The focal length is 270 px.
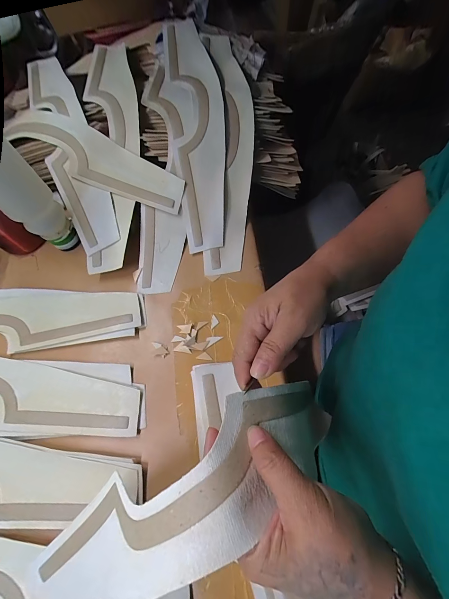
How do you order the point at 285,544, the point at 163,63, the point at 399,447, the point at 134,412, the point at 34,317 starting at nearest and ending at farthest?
the point at 285,544 → the point at 399,447 → the point at 134,412 → the point at 34,317 → the point at 163,63

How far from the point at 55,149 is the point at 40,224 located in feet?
0.427

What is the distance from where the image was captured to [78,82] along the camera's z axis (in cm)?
46.7

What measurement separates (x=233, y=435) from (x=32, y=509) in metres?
0.267

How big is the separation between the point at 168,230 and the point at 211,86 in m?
0.224

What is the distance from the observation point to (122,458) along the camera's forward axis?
11.90 inches

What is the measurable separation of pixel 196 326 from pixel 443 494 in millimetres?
273

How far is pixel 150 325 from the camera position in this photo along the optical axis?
37.1cm

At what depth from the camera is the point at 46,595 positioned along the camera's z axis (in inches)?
10.03

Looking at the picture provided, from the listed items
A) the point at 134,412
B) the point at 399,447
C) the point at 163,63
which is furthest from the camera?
the point at 163,63

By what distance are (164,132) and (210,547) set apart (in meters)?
0.475

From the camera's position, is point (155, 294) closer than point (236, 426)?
No

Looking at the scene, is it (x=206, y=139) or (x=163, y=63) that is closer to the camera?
(x=206, y=139)

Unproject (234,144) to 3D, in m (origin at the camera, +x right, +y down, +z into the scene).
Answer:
(0.015, -0.225, 0.398)

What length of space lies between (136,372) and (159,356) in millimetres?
35

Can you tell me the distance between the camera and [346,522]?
0.146 metres

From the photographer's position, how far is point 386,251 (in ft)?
0.759

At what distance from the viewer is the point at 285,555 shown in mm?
143

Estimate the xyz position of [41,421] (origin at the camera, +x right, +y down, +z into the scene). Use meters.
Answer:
(-0.216, 0.144, 0.324)

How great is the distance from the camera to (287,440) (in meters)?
0.196

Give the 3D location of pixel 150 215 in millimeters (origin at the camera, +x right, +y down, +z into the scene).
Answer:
(-110, -125, 409)

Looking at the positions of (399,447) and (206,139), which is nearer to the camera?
(399,447)

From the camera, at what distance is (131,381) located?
340 mm
